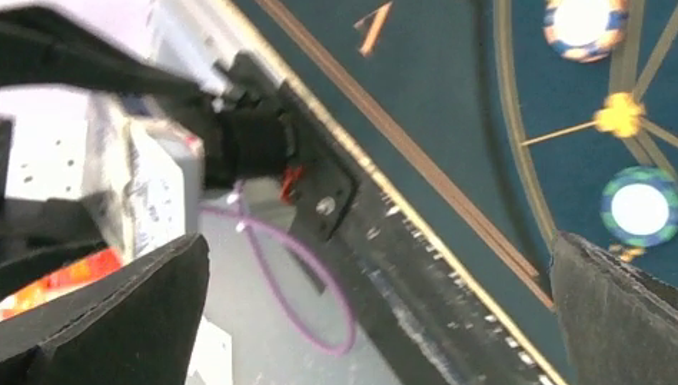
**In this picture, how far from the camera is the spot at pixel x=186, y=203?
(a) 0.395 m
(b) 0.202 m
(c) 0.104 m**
b

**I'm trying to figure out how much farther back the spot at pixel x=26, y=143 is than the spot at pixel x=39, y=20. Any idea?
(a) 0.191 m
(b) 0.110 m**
a

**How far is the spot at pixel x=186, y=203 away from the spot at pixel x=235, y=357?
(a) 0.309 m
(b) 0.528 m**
b

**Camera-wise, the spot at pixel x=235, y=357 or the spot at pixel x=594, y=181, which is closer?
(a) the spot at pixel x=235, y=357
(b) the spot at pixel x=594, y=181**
b

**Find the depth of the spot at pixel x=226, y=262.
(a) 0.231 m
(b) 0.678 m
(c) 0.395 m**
b

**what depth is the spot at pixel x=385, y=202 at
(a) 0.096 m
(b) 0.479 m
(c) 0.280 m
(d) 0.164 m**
b

